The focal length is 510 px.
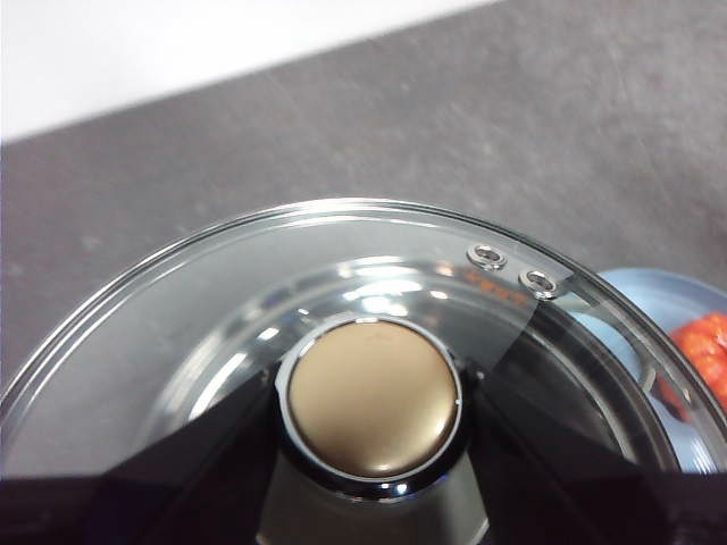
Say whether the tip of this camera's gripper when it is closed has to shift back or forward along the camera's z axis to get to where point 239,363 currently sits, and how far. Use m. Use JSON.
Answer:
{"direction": "forward", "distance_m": 0.026}

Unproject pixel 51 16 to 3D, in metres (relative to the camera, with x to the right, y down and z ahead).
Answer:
(-0.320, -0.257, 0.514)

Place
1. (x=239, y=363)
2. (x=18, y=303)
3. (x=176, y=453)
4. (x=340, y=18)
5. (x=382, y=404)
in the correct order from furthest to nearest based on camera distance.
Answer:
1. (x=340, y=18)
2. (x=18, y=303)
3. (x=239, y=363)
4. (x=382, y=404)
5. (x=176, y=453)

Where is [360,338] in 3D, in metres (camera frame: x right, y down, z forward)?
(-0.003, 0.015, 0.116)

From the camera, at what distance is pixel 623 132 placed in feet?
1.960

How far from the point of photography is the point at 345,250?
0.590ft

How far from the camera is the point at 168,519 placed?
0.070 metres

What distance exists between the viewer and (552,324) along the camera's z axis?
0.164 m

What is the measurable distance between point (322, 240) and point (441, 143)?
0.434 m

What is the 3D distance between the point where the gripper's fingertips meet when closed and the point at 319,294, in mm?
47

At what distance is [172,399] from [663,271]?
0.430m

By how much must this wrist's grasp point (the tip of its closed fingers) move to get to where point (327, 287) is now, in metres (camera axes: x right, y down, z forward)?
(-0.015, -0.022, 0.041)

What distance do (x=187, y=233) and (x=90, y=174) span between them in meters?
0.146

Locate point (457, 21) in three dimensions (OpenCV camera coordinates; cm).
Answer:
(12.5, -37.1, 76.2)

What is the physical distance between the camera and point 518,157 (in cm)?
56.9

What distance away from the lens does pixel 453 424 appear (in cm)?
10.6

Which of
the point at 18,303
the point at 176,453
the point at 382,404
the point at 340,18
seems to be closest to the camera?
the point at 176,453

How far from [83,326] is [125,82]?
540 millimetres

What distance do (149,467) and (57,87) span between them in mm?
617

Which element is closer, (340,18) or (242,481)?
(242,481)

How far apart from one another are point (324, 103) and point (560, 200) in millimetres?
301

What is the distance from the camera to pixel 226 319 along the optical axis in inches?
6.45

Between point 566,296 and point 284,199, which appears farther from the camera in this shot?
point 284,199

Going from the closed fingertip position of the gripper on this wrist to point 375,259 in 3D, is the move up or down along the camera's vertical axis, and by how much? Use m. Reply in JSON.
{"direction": "up", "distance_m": 0.032}

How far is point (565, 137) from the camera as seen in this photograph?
0.591m

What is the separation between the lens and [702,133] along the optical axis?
1.959ft
